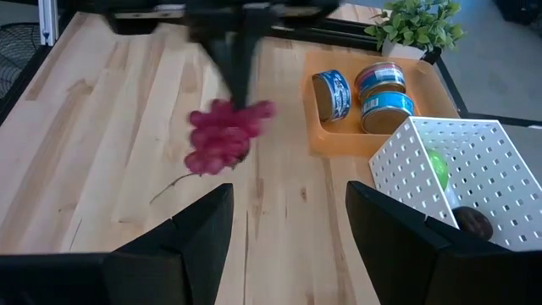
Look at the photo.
> Are my fingertips within 9 inches of the white perforated bin at [494, 183]?
no
> State whether the orange tray at [337, 138] appears left or right of the gripper.
right
> How far does the hand have to reach forward to get level with the orange tray at [337, 138] (inches)?
11.5 inches
